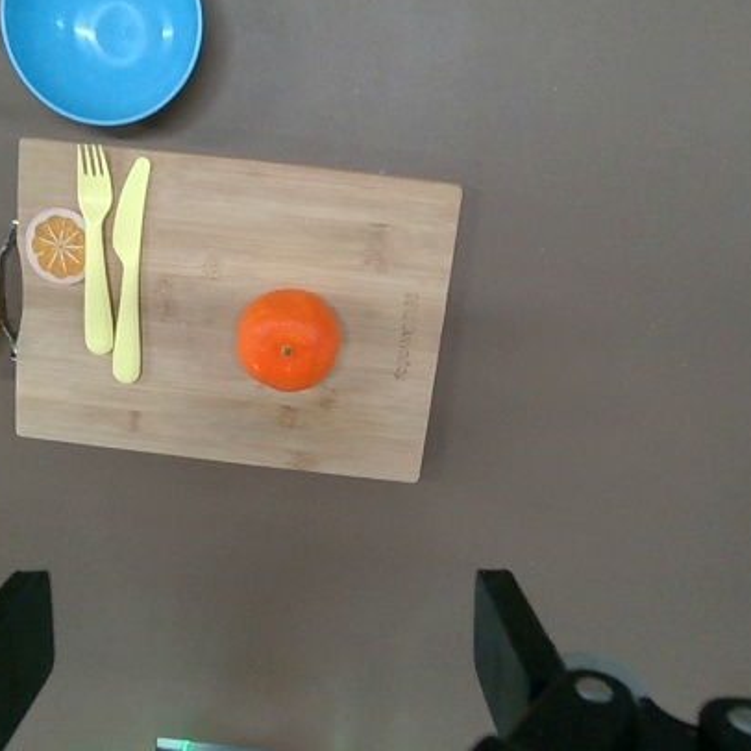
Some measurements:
Which of the orange near column 287, row 335 or the yellow knife near column 130, row 209 sits with a smaller gap to the image's lower border?
(A) the orange
(B) the yellow knife
Answer: (A) the orange
With the origin at the orange near column 287, row 335 and x increasing to the left in the image, is the yellow knife near column 130, row 209's x coordinate negative or positive?
(A) positive
(B) negative
Answer: (A) positive
Suppose the orange near column 287, row 335 is dragged straight away from the yellow knife near column 130, row 209. Which way does it move in the camera's view, left or right?
(A) right
(B) left
Answer: (A) right
Using top-left origin pixel coordinates, which of the yellow knife near column 130, row 209 or the orange near column 287, row 335 has the minimum vertical coordinate?
(A) the yellow knife
(B) the orange
Answer: (A) the yellow knife
